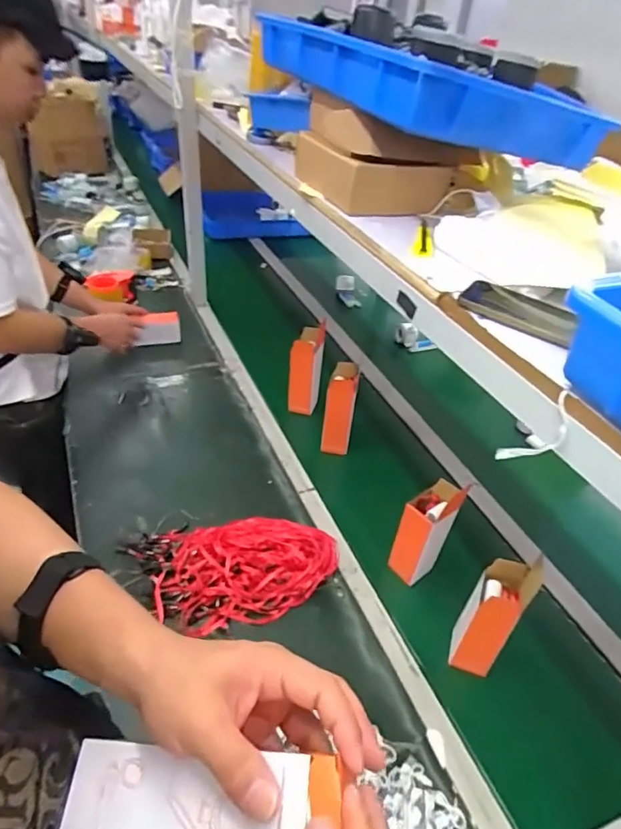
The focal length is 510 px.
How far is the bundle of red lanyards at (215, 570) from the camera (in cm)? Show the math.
Opposite edges: (151, 591), (338, 556)
Real span ≈ 32.8 cm
Span in pixels = √((338 − 151)² + (591 − 556)²) = 190 px
Distance from the camera = focal length × real span ÷ span in pixels = 510 × 32.8 ÷ 190 = 88.0 cm
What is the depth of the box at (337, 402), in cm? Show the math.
Opposite edges: (347, 362), (331, 455)
Real span ≈ 20.5 cm
Span in pixels = √((347 − 331)² + (455 − 362)²) = 94 px
Distance from the camera = focal length × real span ÷ span in pixels = 510 × 20.5 ÷ 94 = 111.2 cm
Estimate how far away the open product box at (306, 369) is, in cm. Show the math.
Opposite edges: (309, 326), (300, 414)
Real span ≈ 21.0 cm
Span in pixels = √((309 − 300)² + (414 − 326)²) = 88 px
Distance from the camera = focal length × real span ÷ span in pixels = 510 × 21.0 ÷ 88 = 121.7 cm
